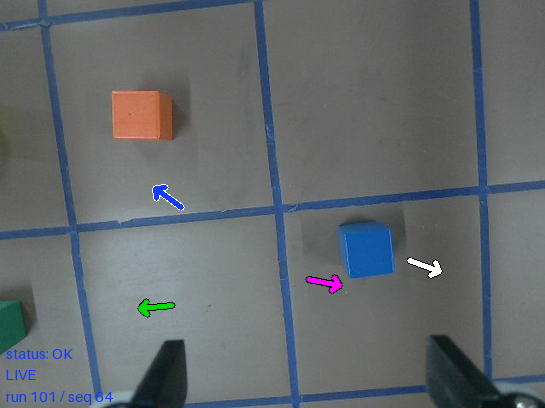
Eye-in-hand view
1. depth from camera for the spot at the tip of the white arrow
Estimated at 46.7 cm.
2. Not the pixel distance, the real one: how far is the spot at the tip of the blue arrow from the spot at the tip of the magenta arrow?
Just about 24.5 cm.
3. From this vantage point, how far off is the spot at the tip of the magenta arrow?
About 47.2 cm from the camera.
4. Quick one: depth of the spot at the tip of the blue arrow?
Around 46.2 cm.
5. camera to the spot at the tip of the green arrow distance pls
47.9 cm, roughly.
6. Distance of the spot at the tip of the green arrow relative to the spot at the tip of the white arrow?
About 36.1 cm, straight-line.
